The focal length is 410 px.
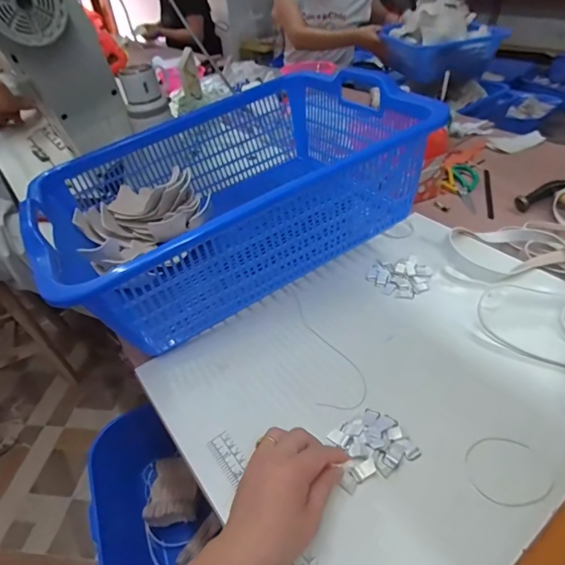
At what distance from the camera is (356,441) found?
0.417m

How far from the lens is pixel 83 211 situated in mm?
691

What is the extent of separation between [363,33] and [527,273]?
3.906 feet

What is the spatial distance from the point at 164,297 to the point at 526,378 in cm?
42.0

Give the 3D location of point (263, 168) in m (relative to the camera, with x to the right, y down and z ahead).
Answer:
(-0.038, -0.230, 0.829)

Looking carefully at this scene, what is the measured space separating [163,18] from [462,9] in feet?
5.629

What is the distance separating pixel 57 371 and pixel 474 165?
1446 mm

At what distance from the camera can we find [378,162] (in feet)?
1.657

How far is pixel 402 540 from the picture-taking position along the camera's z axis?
360mm

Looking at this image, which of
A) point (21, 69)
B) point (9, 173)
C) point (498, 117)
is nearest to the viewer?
point (21, 69)

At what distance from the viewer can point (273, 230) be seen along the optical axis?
0.491 meters

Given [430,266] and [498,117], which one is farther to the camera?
[498,117]

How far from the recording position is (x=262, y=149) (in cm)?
81.0

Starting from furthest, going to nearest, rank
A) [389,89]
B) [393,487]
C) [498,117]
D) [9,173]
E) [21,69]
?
[498,117], [9,173], [21,69], [389,89], [393,487]

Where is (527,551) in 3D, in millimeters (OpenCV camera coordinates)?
(199, 219, 335)

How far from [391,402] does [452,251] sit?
288 mm

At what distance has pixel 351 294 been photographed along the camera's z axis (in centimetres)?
59.4

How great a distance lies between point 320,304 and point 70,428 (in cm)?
111.6

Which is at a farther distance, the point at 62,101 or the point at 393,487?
the point at 62,101

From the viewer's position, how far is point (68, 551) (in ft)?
3.443

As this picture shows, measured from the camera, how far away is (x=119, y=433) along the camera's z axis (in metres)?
1.124

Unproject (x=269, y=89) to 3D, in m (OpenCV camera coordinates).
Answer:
(-0.025, -0.354, 0.755)

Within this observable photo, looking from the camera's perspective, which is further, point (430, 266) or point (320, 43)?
point (320, 43)
